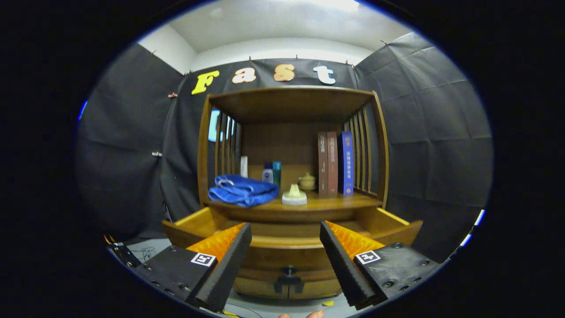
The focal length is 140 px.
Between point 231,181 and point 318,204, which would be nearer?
point 318,204

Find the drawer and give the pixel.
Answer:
(291,238)

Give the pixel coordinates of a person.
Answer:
(318, 314)

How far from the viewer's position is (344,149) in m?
0.524

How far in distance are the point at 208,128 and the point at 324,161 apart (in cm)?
44.0

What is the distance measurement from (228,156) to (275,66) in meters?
1.266

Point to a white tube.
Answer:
(244, 167)

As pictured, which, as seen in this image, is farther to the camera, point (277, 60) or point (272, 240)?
point (277, 60)

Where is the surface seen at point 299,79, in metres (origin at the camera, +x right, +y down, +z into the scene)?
(0.131, -0.930, 1.140)

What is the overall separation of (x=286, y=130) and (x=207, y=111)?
0.429 m

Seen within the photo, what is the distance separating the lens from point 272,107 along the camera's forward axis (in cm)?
52.4

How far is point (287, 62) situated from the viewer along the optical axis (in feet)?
3.834

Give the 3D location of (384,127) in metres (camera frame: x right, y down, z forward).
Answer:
(0.304, -0.131, 0.357)

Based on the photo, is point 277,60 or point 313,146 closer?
point 313,146

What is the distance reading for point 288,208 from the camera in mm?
381

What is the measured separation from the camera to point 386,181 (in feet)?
1.104

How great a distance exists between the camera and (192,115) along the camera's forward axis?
3.545 ft

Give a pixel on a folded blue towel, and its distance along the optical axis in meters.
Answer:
(242, 190), 0.414 meters

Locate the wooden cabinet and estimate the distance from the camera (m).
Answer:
[291, 146], 0.728 m

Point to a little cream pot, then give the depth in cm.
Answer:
(306, 181), 62.0 cm

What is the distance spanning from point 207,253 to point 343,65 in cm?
186.1

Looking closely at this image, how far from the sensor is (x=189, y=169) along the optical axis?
106.2cm

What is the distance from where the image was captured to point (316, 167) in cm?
71.7
